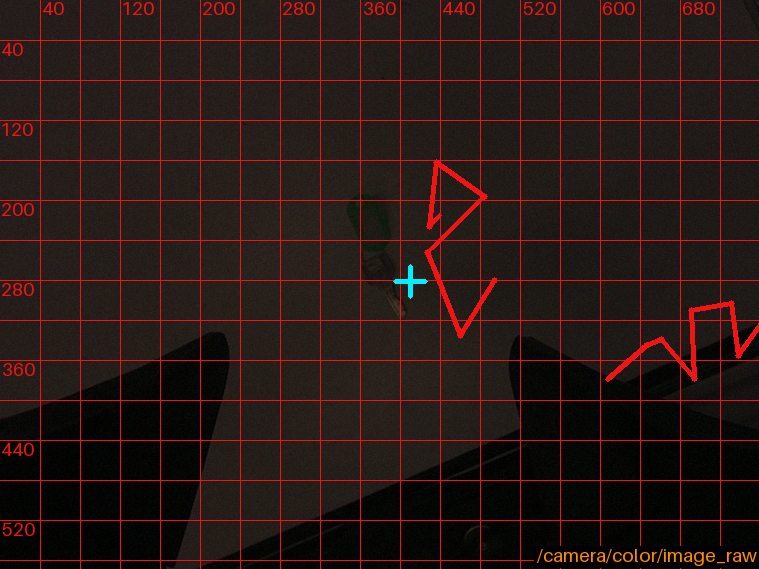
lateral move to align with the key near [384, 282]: Right 0.9 centimeters
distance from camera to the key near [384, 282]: 35.9 centimeters
